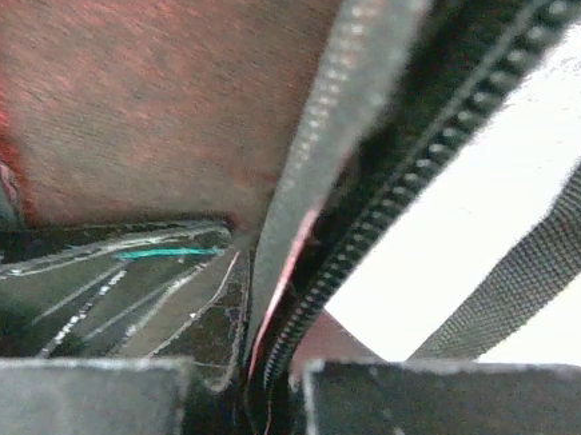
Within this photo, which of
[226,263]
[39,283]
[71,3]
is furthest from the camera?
[39,283]

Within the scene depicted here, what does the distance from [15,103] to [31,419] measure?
0.386 feet

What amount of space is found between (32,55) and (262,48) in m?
0.054

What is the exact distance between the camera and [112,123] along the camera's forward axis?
0.449 ft

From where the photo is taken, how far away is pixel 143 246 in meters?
0.165

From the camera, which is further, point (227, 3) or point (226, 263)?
point (226, 263)

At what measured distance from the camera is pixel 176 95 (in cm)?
13.1

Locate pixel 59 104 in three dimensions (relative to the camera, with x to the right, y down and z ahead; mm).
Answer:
(-59, -29, 130)

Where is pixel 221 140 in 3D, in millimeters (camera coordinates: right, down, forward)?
(-20, -22, 145)

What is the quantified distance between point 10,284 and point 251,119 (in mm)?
83

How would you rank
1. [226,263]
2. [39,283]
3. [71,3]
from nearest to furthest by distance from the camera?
[71,3]
[226,263]
[39,283]

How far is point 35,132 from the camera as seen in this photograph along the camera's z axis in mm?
137

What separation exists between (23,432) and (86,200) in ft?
0.439

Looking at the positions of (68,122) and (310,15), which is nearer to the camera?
(310,15)

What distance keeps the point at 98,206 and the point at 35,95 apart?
0.137 feet

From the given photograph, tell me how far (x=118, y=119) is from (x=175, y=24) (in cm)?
3.5

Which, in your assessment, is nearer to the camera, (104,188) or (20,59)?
(20,59)

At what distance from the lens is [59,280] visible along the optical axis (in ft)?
0.512

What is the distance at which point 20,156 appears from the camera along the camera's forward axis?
0.465 ft

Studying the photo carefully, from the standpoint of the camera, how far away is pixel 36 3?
10.5 cm

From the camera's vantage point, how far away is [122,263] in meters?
0.165

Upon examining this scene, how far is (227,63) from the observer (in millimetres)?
123

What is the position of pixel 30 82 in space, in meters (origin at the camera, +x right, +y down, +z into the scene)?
(-0.064, -0.033, 0.123)
